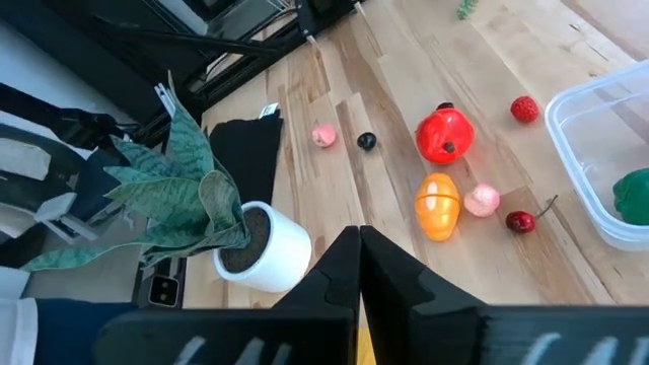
left or right: which way does the strawberry @ (523, 110) go to reach the white pot @ (276, 273)?
=> Left
quick one: in the image, would the cherry @ (519, 221) go down or up to get to the red tomato @ (444, 131)?
=> Up
With the gripper camera view in mind, would the red tomato @ (444, 131) be wider than 9 cm?
=> No
To reach the cherry @ (519, 221), does the white pot @ (276, 273) need to go left or right, judging by the image?
=> Right
On screen, must the strawberry @ (523, 110) move down or up to reach the white pot @ (276, 273)?
=> Down
